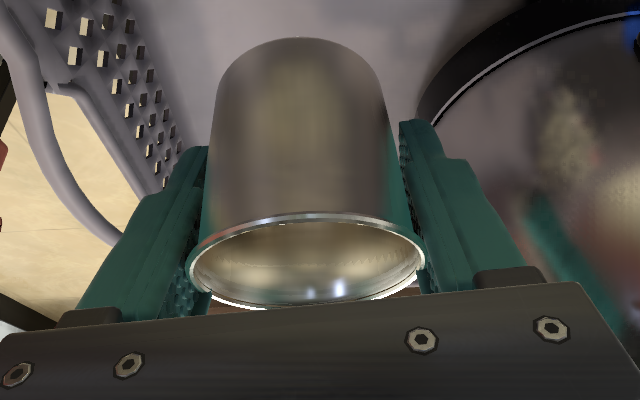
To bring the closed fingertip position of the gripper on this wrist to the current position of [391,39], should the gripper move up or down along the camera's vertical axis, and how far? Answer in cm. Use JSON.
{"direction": "up", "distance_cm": 6.4}

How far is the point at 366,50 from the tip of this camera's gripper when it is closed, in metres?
0.084

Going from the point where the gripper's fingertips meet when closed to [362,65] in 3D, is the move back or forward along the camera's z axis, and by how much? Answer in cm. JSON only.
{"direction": "back", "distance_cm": 2.4}

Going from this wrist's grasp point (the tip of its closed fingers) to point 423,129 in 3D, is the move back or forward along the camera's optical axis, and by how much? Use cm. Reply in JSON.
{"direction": "back", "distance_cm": 2.0}

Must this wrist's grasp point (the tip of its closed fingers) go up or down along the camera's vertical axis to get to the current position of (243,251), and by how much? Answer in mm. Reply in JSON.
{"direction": "down", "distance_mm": 29}

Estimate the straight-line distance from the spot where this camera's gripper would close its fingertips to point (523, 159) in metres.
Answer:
0.082

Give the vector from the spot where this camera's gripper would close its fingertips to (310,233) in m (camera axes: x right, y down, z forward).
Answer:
(0.000, 0.024, 0.001)

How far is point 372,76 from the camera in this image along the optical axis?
13.1cm

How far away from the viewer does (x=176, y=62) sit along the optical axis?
0.673ft

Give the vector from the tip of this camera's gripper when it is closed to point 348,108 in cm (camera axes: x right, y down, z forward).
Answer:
(1.1, -1.2, -4.1)

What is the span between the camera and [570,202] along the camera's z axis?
14.6cm

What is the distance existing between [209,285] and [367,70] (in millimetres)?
80

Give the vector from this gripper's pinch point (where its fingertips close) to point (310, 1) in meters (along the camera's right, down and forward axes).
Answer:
(0.000, -0.073, 0.029)

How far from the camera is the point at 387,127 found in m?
0.123

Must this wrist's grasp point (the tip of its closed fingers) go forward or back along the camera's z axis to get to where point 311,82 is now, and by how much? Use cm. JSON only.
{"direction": "back", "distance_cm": 4.0}

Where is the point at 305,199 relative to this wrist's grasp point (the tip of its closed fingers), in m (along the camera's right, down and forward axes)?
(0.001, 0.012, -0.060)

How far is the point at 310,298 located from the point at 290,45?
80 mm

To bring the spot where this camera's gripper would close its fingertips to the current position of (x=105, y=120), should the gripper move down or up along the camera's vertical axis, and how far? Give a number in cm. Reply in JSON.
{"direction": "up", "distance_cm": 1.9}

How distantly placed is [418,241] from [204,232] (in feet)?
0.171

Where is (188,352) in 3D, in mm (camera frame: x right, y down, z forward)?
(-20, 23, 64)
